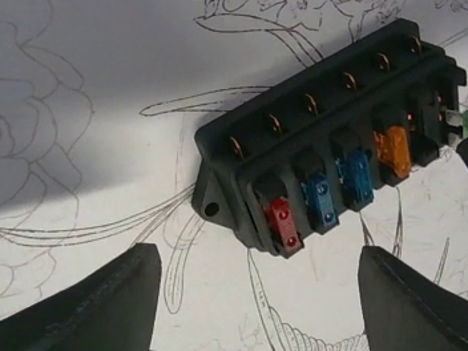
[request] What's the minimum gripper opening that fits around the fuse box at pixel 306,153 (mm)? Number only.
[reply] 50
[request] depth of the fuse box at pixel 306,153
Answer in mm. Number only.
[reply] 165
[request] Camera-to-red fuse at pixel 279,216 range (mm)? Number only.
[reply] 162
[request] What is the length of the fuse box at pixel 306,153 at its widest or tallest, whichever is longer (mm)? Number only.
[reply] 104
